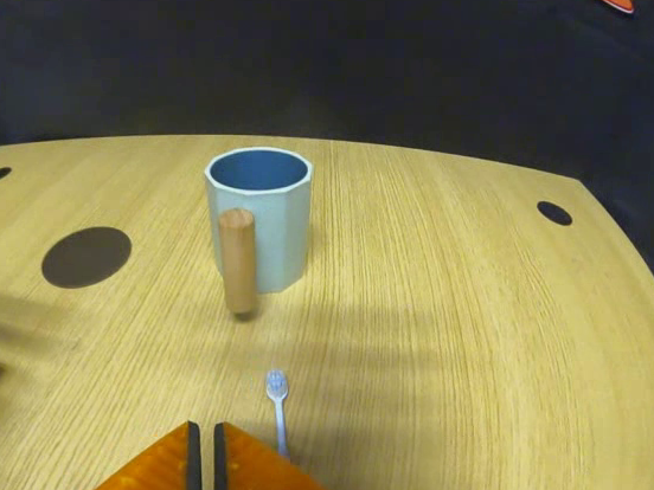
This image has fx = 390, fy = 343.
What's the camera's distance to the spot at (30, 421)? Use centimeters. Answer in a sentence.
From the lens, the spot at (30, 421) is about 16.0 cm away.
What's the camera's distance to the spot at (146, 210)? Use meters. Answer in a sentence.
The estimated depth of the spot at (146, 210) from the camera is 0.370 m.
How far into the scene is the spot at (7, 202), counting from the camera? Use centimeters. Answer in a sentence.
The estimated depth of the spot at (7, 202) from the camera is 36.8 cm.
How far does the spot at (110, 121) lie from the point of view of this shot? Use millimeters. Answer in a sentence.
The spot at (110, 121) appears at a camera distance of 516 mm.
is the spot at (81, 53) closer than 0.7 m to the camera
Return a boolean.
True
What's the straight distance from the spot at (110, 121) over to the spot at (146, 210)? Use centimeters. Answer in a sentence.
The distance of the spot at (110, 121) from the spot at (146, 210) is about 28.4 cm.
